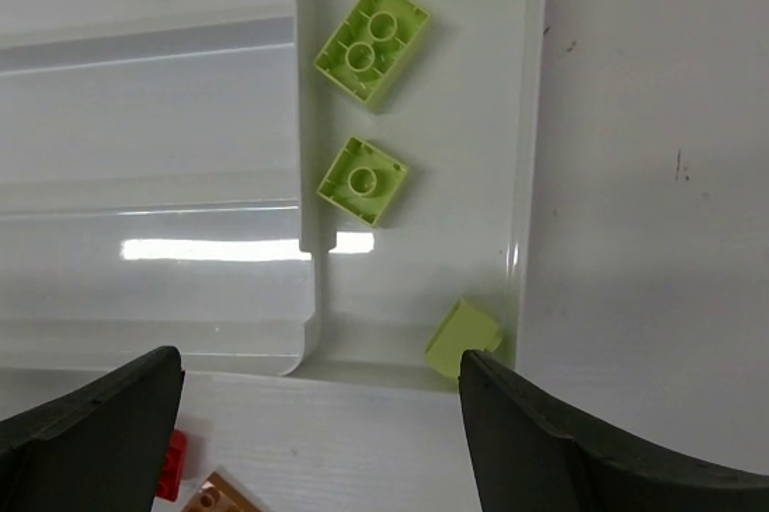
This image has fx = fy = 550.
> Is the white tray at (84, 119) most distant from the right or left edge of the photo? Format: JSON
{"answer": "right"}
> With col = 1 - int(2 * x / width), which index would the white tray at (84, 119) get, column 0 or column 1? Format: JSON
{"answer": "column 1"}
